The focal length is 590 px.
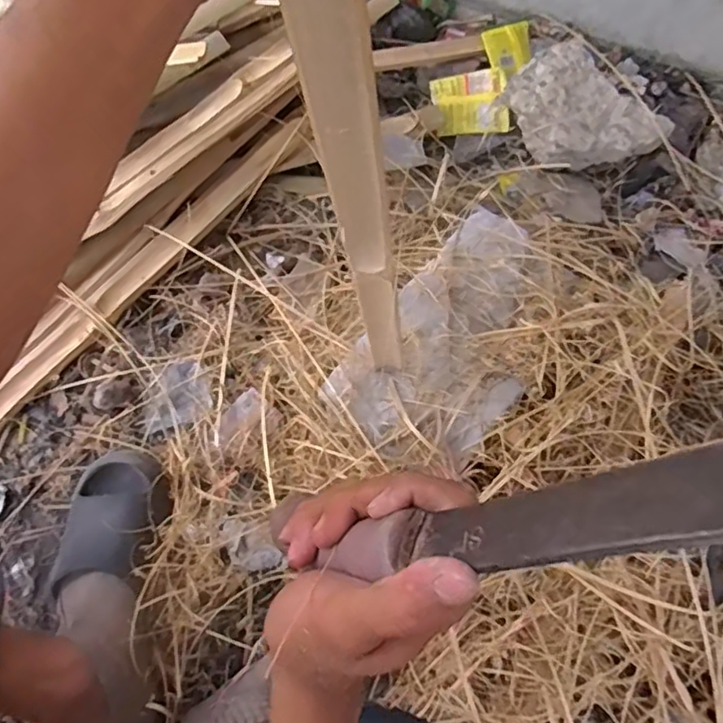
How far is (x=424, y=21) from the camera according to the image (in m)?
1.030

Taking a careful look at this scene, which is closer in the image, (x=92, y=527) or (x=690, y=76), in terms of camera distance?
(x=92, y=527)

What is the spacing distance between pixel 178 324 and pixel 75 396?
159 mm

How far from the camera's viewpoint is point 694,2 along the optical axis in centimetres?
91.7

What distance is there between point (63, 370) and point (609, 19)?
0.982 meters

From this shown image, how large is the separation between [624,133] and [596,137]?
4.3cm

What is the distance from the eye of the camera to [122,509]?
661 mm

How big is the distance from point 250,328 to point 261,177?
0.227m

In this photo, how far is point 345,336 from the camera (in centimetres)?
76.1

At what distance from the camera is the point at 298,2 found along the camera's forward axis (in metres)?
0.280

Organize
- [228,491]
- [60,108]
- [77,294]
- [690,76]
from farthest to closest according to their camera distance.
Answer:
[690,76] > [77,294] > [228,491] > [60,108]

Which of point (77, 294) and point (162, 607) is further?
point (77, 294)

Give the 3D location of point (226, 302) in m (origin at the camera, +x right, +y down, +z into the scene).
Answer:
(-0.187, -0.082, 0.817)

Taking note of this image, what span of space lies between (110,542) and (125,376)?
8.42 inches

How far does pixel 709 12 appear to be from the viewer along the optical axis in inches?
36.31

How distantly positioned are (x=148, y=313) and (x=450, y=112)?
1.867 ft

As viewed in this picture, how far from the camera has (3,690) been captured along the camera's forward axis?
501mm

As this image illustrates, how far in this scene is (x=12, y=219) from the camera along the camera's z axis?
230 mm

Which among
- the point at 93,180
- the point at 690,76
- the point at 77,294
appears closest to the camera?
the point at 93,180

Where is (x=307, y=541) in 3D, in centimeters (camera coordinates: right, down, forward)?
(-2.6, 8.6, 27.8)

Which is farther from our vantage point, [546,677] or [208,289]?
[208,289]

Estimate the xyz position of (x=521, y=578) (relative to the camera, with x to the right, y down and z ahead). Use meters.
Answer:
(0.171, 0.232, 0.629)

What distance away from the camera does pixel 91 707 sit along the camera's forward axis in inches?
21.48
